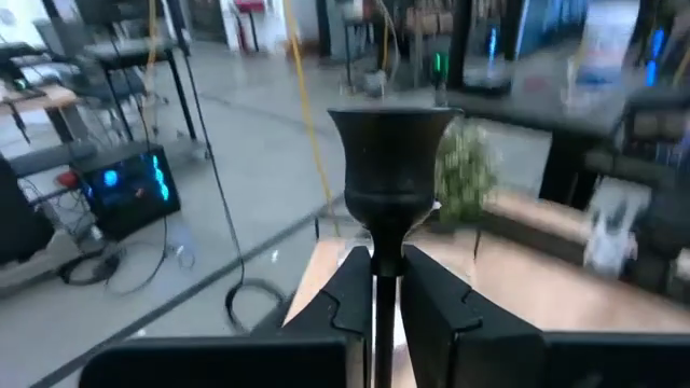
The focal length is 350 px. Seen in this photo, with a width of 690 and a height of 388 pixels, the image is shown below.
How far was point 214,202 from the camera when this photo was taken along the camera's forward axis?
8.320ft

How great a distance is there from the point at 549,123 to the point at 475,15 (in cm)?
36.0

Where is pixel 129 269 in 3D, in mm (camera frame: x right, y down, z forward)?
(-1231, 409, 1956)

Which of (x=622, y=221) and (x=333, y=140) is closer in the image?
(x=622, y=221)

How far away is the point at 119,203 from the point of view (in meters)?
2.20

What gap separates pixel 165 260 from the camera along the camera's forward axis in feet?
6.61

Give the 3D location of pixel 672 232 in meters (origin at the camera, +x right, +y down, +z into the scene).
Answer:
(0.467, 0.050, 0.497)

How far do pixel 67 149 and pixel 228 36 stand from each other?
4313 mm

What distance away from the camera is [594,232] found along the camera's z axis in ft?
2.10

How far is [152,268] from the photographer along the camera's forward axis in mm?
1955

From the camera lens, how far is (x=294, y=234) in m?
2.15

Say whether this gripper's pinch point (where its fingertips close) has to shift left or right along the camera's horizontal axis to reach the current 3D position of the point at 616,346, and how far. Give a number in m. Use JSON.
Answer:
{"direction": "right", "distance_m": 0.017}

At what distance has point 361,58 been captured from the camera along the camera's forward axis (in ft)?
16.20

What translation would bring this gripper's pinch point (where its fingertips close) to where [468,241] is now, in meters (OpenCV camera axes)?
(0.221, 0.066, 0.558)

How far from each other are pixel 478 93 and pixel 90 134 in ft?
8.21

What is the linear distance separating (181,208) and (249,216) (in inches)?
21.48

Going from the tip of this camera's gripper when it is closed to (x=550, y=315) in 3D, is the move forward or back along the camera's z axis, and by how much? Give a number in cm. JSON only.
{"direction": "forward", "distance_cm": 40.6}

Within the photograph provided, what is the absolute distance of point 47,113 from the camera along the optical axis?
2.26 m

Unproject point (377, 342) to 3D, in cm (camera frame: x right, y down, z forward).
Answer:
(0.9, 4.1, 9.8)

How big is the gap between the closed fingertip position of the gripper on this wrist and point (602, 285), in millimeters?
613

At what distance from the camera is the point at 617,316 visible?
50.7cm

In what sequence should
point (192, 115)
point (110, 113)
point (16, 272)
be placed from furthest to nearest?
point (192, 115)
point (110, 113)
point (16, 272)

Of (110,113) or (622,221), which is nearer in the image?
(622,221)

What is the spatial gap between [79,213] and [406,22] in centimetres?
413.7

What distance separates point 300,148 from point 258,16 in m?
3.64

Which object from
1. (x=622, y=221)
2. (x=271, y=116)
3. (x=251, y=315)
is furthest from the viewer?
(x=271, y=116)

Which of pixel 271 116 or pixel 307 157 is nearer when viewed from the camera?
pixel 307 157
